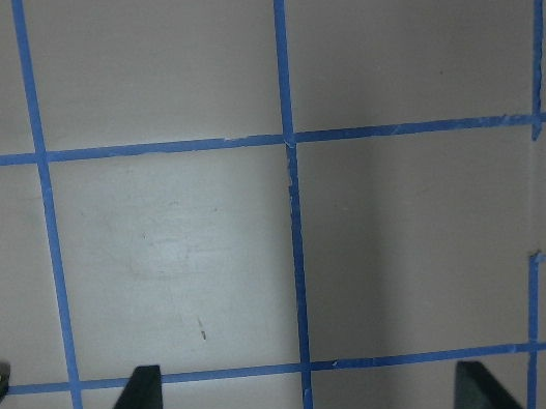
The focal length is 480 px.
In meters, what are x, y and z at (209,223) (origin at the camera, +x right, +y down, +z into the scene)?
(-0.063, 0.018, 0.475)

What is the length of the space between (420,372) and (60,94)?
1.504 ft

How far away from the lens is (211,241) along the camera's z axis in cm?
47.9

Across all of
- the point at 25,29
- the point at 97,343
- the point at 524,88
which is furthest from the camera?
the point at 97,343

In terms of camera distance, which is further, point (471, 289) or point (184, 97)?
point (471, 289)

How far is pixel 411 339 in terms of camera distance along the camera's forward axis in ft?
1.658

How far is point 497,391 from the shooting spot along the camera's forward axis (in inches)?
4.90

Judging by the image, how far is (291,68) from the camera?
0.451 metres

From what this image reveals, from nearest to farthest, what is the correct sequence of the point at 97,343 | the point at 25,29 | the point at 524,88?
the point at 25,29 < the point at 524,88 < the point at 97,343

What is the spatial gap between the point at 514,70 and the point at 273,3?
0.240m

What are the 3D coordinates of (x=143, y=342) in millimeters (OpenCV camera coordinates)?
(-133, 142, 495)

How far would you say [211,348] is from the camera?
1.638 ft

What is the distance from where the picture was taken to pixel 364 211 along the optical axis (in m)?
0.479

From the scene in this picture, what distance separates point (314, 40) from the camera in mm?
447

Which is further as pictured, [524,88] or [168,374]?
[168,374]

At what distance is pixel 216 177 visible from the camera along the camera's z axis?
467mm

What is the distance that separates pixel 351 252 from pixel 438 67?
197mm

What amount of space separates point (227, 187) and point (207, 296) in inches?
4.49

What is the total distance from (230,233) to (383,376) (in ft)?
0.736

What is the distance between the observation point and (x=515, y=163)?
18.72 inches

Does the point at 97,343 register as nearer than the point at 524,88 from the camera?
No

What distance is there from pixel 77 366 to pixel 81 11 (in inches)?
13.81

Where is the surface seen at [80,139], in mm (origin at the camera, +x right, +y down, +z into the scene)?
(-184, -62, 455)
